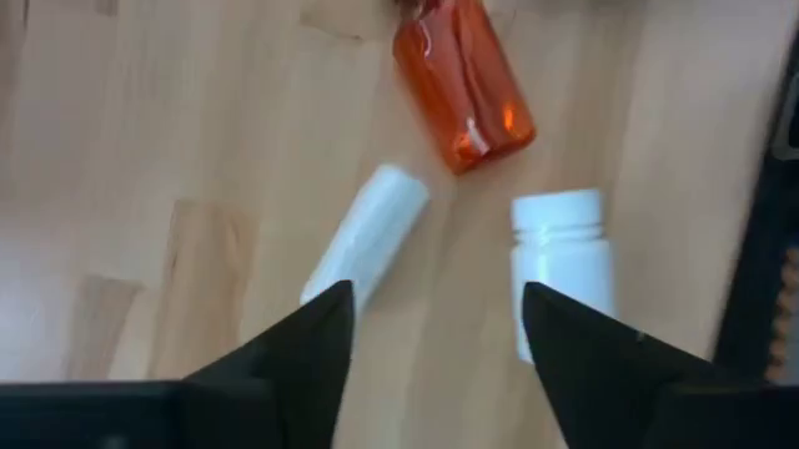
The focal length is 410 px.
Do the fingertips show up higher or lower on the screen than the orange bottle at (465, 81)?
lower
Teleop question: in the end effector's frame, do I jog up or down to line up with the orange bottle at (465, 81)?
up
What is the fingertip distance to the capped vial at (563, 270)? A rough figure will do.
0.10 m
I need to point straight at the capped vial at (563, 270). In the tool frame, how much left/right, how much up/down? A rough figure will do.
right 0.07 m; down 0.03 m
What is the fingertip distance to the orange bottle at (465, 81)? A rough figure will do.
0.13 m
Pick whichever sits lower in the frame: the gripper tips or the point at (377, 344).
the point at (377, 344)
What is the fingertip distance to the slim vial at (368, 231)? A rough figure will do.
0.11 m
